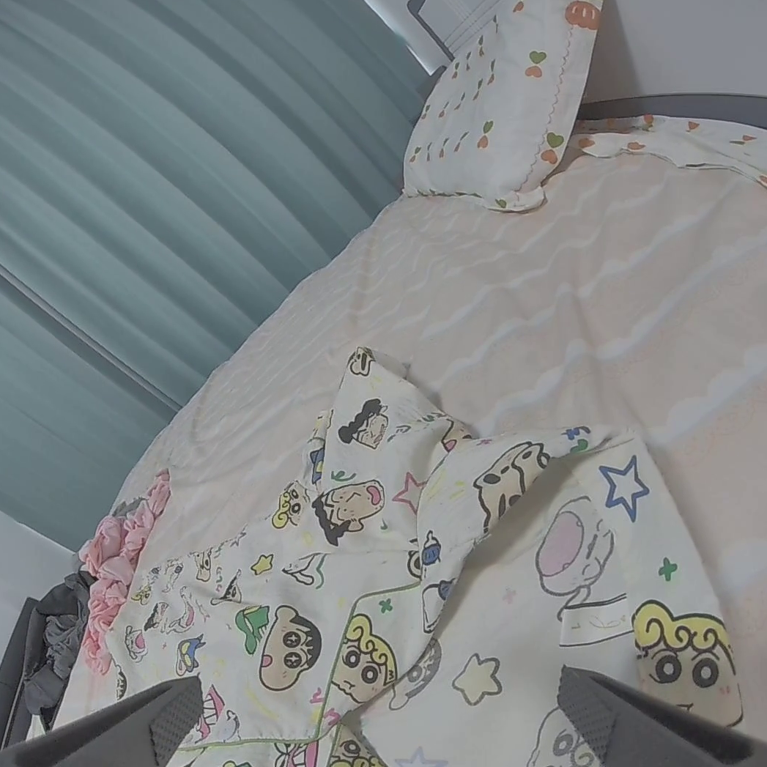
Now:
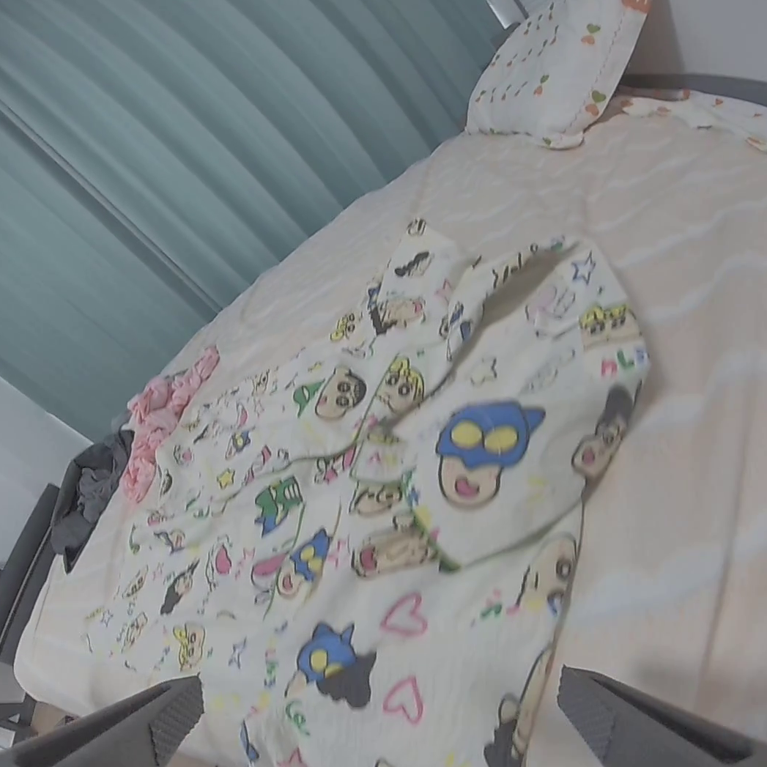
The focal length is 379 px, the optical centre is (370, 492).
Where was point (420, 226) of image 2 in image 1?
[365, 362]
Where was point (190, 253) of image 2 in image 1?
[140, 354]
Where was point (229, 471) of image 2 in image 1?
hidden
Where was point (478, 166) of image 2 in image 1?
[424, 243]
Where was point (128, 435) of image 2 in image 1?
[88, 578]
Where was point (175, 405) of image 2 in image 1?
[129, 551]
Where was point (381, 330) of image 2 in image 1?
[331, 536]
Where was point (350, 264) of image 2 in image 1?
[294, 381]
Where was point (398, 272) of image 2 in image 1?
[344, 435]
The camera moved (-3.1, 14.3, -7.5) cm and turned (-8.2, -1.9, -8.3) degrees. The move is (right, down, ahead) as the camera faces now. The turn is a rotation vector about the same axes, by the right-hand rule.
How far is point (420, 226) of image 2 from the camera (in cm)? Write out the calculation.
In image 1: (365, 362)
Lens distortion: too large to triangulate
Depth by eye ~ 36.3 cm
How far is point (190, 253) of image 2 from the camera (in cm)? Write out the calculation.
In image 1: (140, 354)
Lens distortion: too large to triangulate
Depth by eye ~ 144.7 cm
